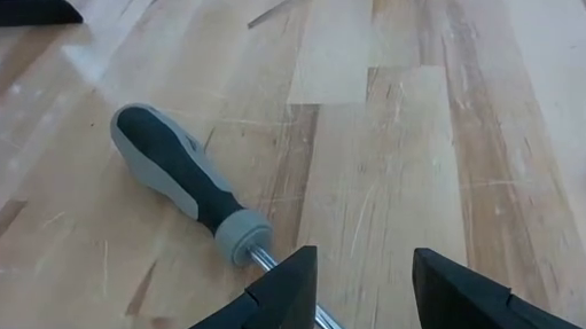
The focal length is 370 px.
Are both of these false from the camera's view: 'the grey-and-black-handled screwdriver at pixel column 162, row 151 is left of the gripper' and 'the gripper is right of the grey-and-black-handled screwdriver at pixel column 162, row 151'? Answer in JSON. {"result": "no"}
Moving the grey-and-black-handled screwdriver at pixel column 162, row 151 which way, right or left, would make it less off-centre in the picture? Answer in JSON. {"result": "right"}
